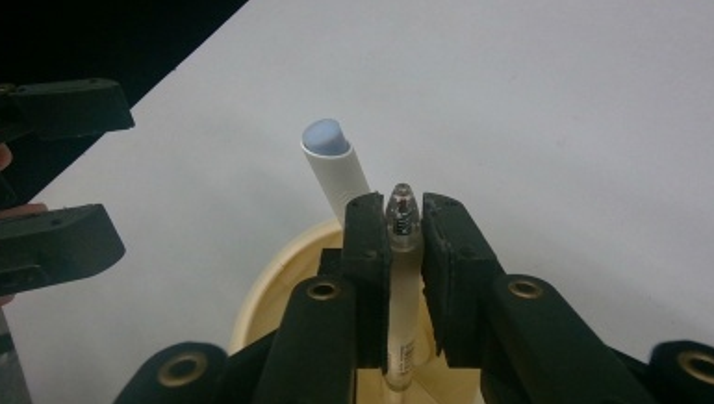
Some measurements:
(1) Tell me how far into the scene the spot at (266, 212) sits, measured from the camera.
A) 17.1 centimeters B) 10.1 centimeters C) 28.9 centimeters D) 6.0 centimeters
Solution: C
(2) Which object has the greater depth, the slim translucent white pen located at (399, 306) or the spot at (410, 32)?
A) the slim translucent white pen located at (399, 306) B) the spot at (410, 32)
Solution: B
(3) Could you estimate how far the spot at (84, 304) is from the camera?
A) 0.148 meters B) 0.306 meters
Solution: B
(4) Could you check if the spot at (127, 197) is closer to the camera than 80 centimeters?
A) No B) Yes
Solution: B
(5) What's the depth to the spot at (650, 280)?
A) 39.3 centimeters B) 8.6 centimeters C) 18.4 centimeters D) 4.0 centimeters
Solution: C
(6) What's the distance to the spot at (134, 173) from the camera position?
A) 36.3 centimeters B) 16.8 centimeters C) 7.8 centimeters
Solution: A
